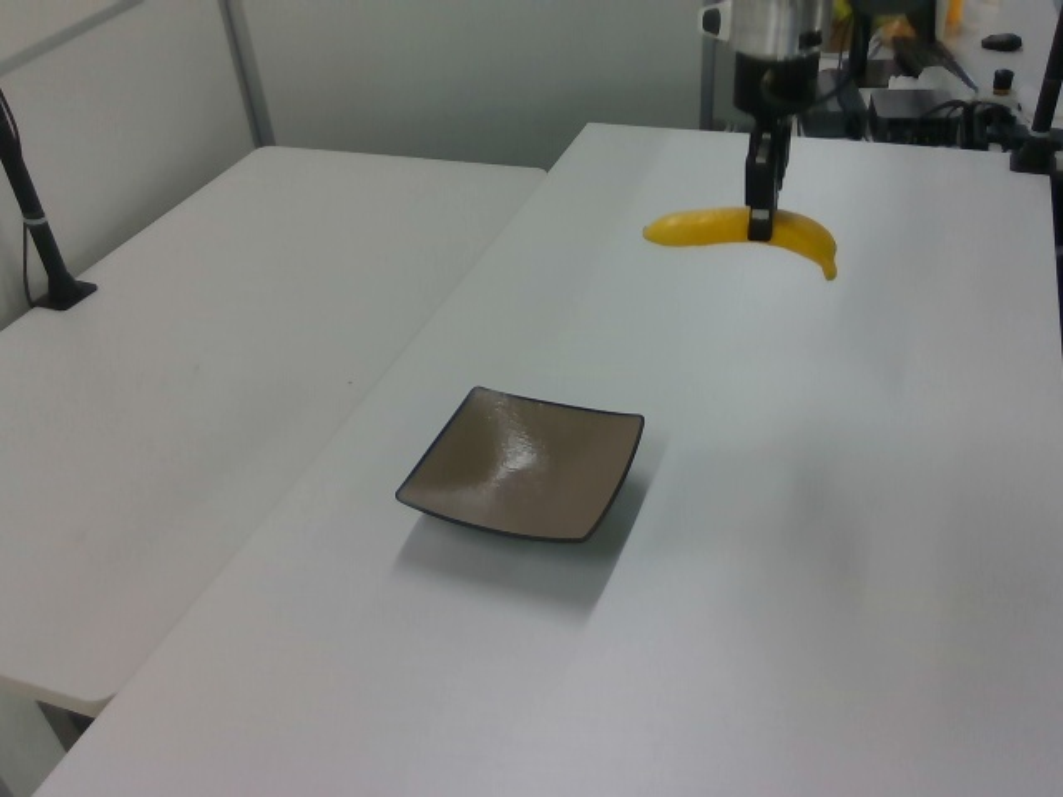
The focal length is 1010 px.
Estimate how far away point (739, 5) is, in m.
0.887
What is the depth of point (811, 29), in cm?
87.5
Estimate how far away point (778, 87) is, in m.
0.905
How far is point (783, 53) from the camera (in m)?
0.883
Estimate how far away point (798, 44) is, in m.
0.878
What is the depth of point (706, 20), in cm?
95.6
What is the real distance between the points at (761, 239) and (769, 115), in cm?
13.0
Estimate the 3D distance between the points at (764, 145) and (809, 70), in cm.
7.4
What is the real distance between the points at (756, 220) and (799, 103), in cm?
11.9
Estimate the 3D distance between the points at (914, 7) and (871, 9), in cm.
3.1
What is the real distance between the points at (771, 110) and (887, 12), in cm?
15.2
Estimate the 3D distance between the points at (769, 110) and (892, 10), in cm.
15.7
